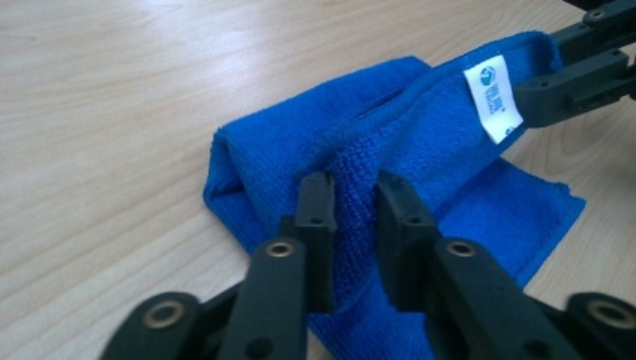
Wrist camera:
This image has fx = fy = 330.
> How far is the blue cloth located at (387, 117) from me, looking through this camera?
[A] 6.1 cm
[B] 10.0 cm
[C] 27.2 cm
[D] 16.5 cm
[B] 10.0 cm
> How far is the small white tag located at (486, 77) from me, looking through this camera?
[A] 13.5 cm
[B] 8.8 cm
[A] 13.5 cm
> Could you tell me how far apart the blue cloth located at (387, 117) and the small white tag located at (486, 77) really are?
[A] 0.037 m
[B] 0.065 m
[B] 0.065 m
